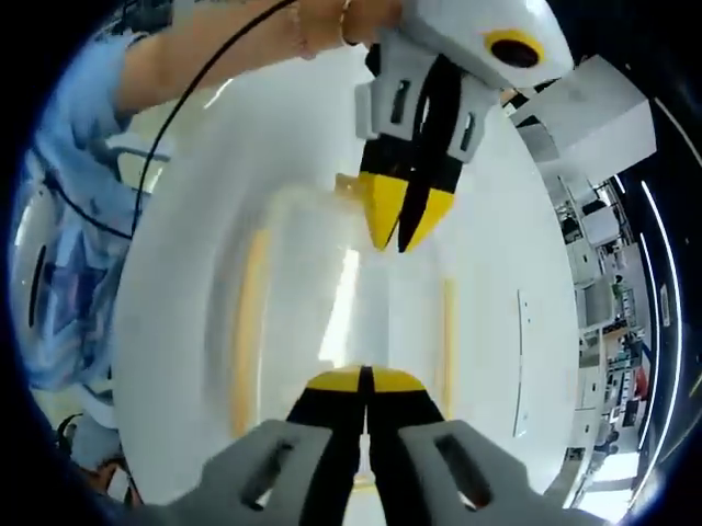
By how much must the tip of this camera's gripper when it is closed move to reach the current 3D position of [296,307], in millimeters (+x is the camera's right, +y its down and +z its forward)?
(-69, -20, 64)

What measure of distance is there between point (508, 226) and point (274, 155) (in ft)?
1.50

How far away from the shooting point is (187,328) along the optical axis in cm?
14.2

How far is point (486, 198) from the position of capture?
0.41 meters

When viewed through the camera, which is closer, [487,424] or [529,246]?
[487,424]

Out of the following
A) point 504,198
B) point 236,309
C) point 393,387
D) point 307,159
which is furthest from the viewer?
point 504,198

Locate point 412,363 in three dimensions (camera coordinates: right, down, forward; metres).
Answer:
(0.052, 0.103, 0.226)

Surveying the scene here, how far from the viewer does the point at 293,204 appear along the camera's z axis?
21.7 cm

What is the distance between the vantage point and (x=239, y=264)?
0.18 metres

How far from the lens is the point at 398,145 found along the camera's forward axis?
10.6cm

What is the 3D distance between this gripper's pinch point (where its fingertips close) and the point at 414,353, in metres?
0.12

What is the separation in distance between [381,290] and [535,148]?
1719 mm

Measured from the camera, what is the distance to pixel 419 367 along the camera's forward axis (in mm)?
228

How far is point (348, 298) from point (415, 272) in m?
0.09

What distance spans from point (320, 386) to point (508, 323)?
14.18 inches

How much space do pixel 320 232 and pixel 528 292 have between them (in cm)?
42.8

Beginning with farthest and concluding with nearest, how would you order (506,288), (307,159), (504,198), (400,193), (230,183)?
1. (504,198)
2. (506,288)
3. (307,159)
4. (230,183)
5. (400,193)

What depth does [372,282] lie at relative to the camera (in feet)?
0.76

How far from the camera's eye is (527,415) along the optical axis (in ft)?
0.99

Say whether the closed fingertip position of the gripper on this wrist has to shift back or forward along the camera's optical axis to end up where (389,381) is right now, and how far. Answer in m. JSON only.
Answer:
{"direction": "back", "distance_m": 0.037}

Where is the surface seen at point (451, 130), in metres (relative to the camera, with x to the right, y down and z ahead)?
(0.052, -0.081, 0.113)

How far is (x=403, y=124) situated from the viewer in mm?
101

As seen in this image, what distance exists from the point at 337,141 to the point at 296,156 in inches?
2.56

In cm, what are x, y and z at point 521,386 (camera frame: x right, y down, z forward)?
(29.2, 22.3, 31.0)

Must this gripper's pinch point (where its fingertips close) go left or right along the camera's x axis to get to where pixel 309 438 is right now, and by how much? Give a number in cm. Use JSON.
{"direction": "left", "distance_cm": 2.7}

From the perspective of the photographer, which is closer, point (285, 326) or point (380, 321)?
point (285, 326)

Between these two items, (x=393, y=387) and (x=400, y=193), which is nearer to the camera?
(x=393, y=387)
